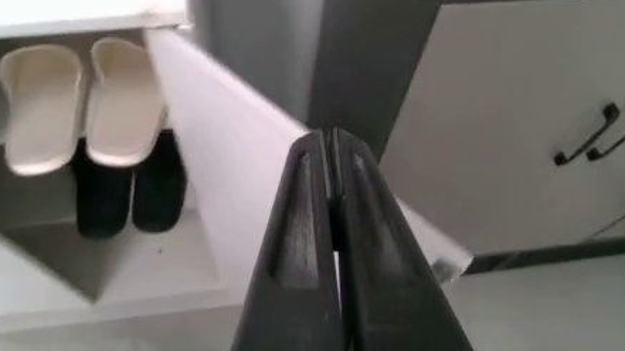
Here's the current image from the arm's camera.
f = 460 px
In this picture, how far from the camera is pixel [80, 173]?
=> 72.1 cm.
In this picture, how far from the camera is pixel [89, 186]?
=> 70.6 cm.
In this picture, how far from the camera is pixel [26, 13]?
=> 34.1 cm.
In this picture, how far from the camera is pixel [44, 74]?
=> 56.3 cm.
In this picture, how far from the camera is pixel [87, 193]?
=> 70.0 cm.
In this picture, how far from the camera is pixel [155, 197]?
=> 71.2 cm.
